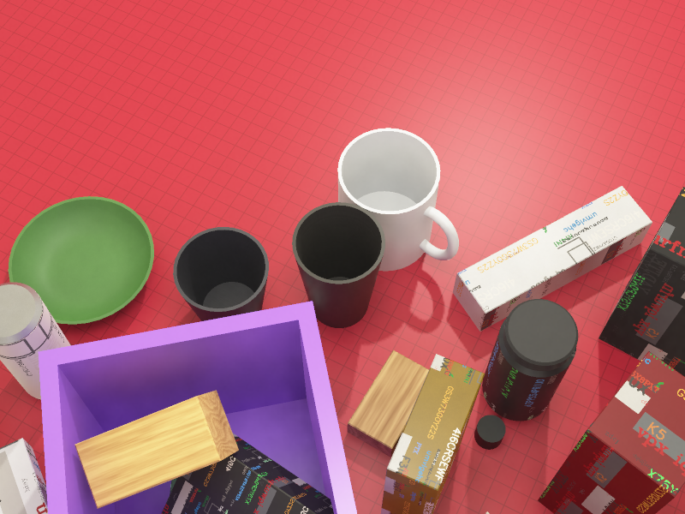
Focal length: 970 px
distance the box located at (550, 257) and point (53, 265)
Use inches. Roughly is fine. Reply in plain English. My estimate is 18 inches.
How far away from the viewer does the jar located at (529, 359) sit? Use inches. Roughly is fine. Reply in plain English. About 29 inches.
Quick one: depth of point (562, 290)? Use inches. Roughly is fine. Reply in plain English. The depth is 36 inches.
For my depth test, please say which of the box located at (550, 257) and the can located at (26, 334) is the farther object. Reply in plain English. It would be the box.
